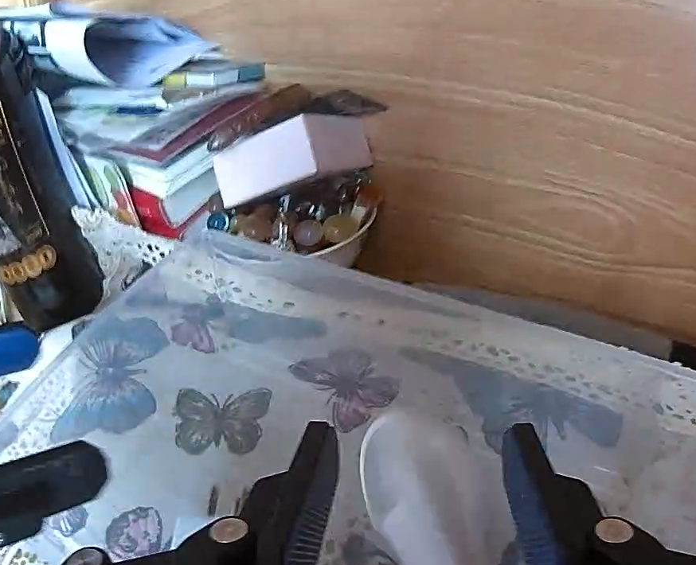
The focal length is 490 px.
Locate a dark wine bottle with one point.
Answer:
(1, 174)

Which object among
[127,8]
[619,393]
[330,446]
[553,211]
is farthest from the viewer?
[127,8]

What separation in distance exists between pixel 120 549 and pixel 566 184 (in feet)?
0.989

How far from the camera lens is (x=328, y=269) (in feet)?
0.684

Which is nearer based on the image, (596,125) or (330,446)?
(330,446)

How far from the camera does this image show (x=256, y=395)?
0.247 meters

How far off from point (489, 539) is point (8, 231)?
310 millimetres

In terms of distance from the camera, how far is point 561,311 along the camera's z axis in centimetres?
29.4

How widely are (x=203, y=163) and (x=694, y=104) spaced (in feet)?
0.917

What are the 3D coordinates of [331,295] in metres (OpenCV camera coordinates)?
(-0.009, 0.007, 0.267)

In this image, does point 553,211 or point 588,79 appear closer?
point 588,79

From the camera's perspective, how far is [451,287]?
334 millimetres

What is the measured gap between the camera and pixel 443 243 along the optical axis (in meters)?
0.330

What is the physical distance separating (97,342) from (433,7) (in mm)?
274

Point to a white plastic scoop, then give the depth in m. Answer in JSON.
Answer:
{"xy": [431, 548], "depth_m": 0.164}

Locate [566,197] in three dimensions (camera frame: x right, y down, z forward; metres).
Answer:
(0.127, -0.052, 0.267)

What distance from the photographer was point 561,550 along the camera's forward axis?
2.52 inches

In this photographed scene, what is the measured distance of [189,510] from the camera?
0.197 metres

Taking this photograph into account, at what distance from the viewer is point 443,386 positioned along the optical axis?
0.242 m
